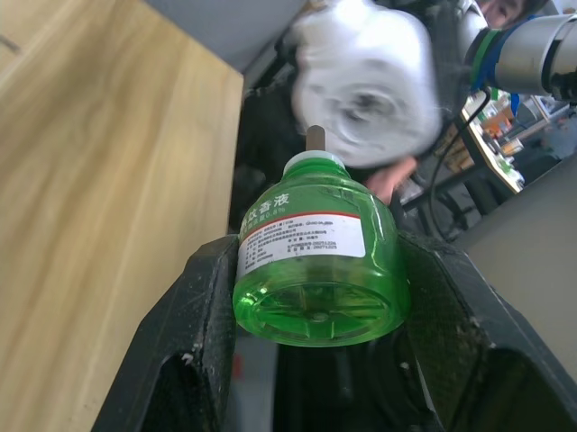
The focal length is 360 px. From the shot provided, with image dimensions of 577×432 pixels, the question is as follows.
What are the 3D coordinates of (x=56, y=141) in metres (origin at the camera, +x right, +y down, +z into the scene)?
(-0.209, -0.065, 0.318)

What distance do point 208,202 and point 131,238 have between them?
0.344 feet

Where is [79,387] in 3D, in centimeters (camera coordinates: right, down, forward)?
(-14.3, 11.9, 24.0)

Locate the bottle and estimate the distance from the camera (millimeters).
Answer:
[315, 261], 72 millimeters

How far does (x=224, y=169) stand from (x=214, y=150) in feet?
0.096

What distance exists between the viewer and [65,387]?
23.5cm

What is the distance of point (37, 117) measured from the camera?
0.318 metres

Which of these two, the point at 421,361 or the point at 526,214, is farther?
the point at 526,214

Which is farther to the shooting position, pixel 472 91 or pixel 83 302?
pixel 472 91

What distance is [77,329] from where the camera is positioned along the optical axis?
256mm

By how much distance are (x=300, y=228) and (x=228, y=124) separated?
452 millimetres

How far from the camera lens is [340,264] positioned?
0.071 meters

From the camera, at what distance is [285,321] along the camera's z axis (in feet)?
0.287

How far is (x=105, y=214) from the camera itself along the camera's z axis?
314 mm

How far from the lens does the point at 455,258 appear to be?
0.237ft

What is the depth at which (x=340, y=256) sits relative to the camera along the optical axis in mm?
72

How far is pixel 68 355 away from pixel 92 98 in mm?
257

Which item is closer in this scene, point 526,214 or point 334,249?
point 334,249
